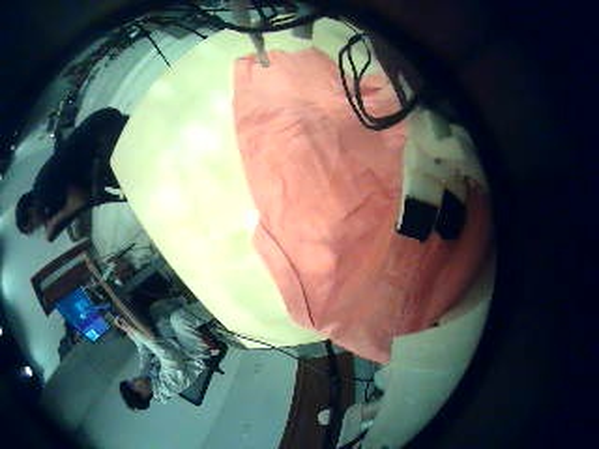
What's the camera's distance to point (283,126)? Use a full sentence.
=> The z-distance from the camera to point (283,126) is 13.9 centimeters.
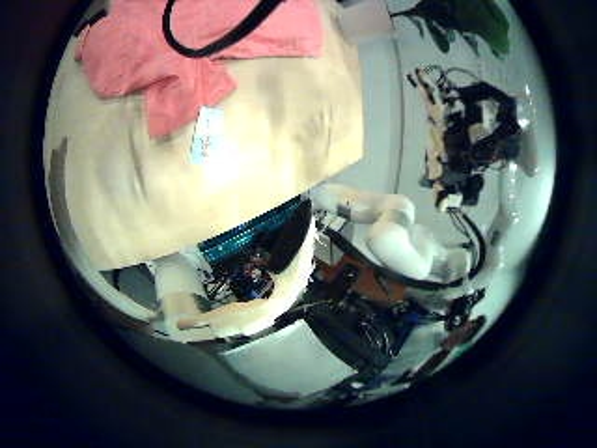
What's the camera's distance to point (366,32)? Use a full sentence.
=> The z-distance from the camera to point (366,32) is 41.0 centimeters.
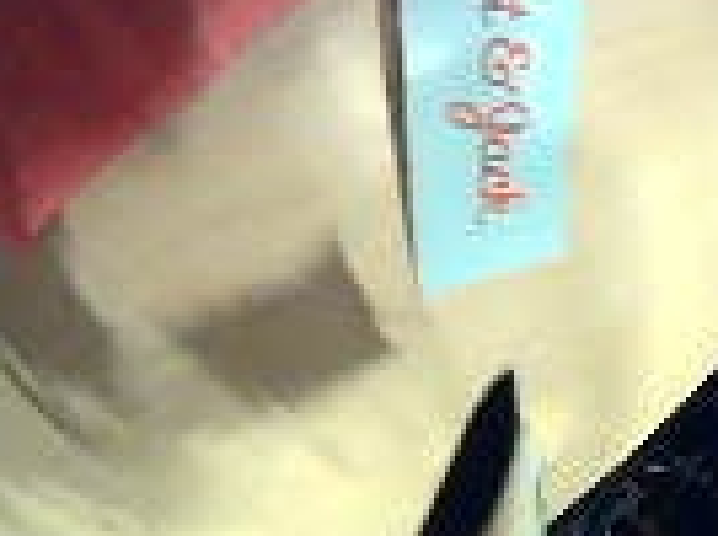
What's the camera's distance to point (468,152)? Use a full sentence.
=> The z-distance from the camera to point (468,152) is 7.7 centimeters.
